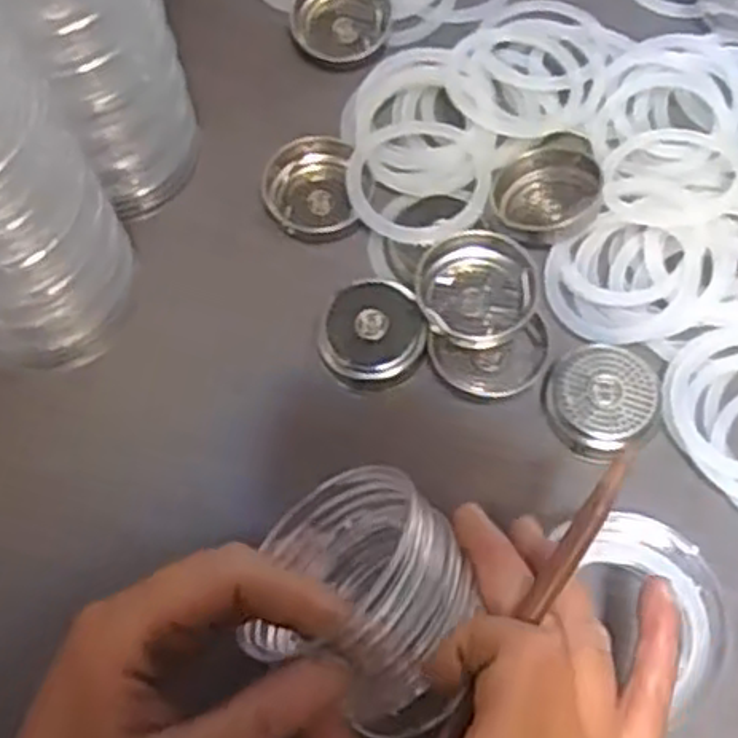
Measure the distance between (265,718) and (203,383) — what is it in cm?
15.4

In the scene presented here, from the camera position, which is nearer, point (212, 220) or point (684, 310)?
point (684, 310)

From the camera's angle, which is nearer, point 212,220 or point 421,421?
point 421,421

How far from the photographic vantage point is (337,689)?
0.268 meters

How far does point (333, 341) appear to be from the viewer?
38.4 cm

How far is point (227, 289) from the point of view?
1.306 feet

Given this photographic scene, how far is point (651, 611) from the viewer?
29.4 cm

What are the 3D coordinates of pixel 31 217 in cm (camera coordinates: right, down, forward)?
(-10.7, -4.8, 31.6)

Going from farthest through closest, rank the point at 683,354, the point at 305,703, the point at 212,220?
1. the point at 212,220
2. the point at 683,354
3. the point at 305,703

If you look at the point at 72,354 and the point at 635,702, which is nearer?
the point at 635,702

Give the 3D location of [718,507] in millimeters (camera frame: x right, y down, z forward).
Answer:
(125, 50, 352)

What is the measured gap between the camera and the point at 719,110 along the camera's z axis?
413mm

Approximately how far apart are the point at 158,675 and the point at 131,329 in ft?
0.552

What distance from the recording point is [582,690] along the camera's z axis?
273 mm

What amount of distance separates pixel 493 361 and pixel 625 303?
0.185 ft

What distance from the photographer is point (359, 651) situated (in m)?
0.270

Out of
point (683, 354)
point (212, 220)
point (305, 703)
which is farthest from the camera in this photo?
point (212, 220)

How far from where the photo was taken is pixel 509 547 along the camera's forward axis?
29.5cm

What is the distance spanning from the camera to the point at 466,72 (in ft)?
1.388

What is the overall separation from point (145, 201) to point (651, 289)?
0.211m

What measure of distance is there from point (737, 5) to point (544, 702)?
338 mm

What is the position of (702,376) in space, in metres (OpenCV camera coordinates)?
(0.125, 0.003, 0.368)

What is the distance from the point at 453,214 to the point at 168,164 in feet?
0.393
